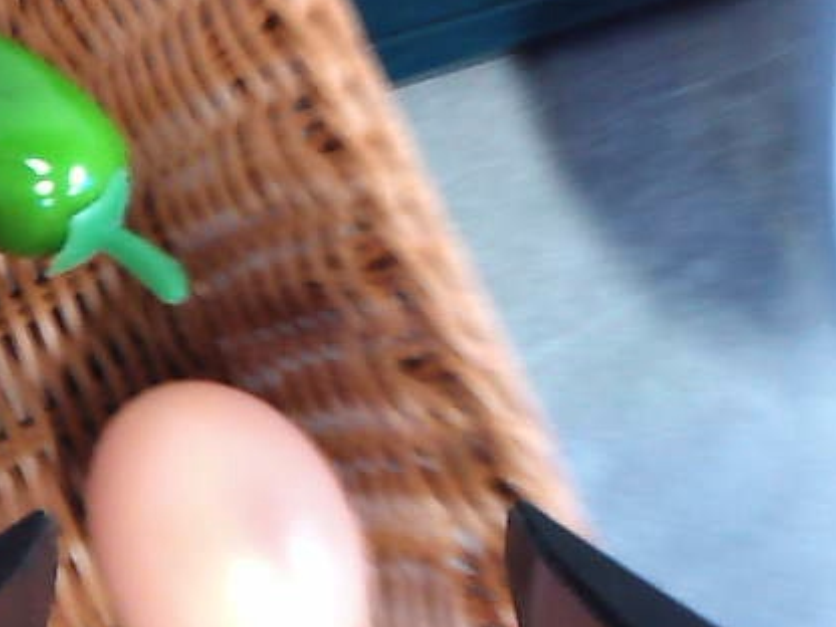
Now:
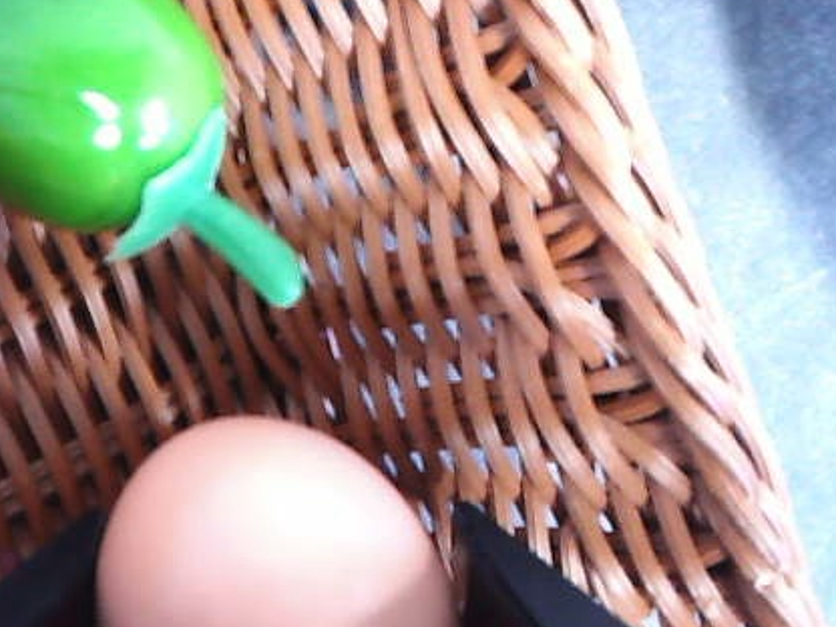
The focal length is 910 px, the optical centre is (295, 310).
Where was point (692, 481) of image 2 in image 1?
[468, 420]
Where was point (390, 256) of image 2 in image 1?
[256, 273]
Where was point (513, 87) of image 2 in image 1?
[320, 151]
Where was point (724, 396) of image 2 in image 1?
[480, 356]
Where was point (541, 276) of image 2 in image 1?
[355, 279]
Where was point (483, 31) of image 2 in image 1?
[298, 115]
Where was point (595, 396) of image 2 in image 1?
[399, 363]
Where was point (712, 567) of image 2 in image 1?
[490, 483]
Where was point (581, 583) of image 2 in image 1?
[406, 507]
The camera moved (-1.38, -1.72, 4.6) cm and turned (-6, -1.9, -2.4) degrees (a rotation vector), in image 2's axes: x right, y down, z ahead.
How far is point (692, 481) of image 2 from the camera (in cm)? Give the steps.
Same point in image 1: (468, 420)
Lens distortion: small
Corrected for the turn = (468, 420) rotated by (6, 1.9, 2.4) degrees = (495, 332)
Disparity in x = 495 - 692 = -197 px
Pixels from centre = 495 - 295 = 200 px
Depth = (focal length · move right - pixels from centre · move ahead) / disparity = (910 · (-1.38) - 200 · 4.6) / (-197) = (-1255.8 - 920) / (-197) = -2175.8 / (-197) = 11.0 cm
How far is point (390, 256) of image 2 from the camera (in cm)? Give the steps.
Same point in image 1: (256, 273)
Lens distortion: small
Corrected for the turn = (256, 273) rotated by (6, 1.9, 2.4) degrees = (290, 176)
Disparity in x = 290 - 390 = -100 px
Pixels from centre = 290 - 295 = -5 px
Depth = (focal length · move right - pixels from centre · move ahead) / disparity = (910 · (-1.38) - (-5) · 4.6) / (-100) = (-1255.8 - (-23)) / (-100) = -1232.8 / (-100) = 12.3 cm
